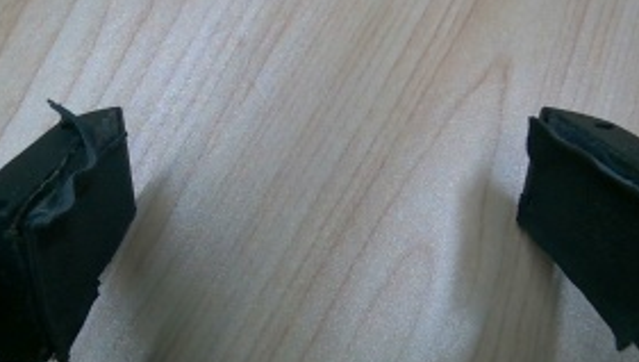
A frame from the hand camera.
The distance between the lens and the point at (x=249, y=117) is 11 centimetres.
The distance from the camera to the point at (x=505, y=301) is 10 centimetres.
The point at (x=471, y=167) lies at roughly 11 centimetres from the camera.
The point at (x=337, y=331) lies at roughly 9 centimetres from the camera.
Measured from the camera, the point at (x=380, y=121) is 11 centimetres away.
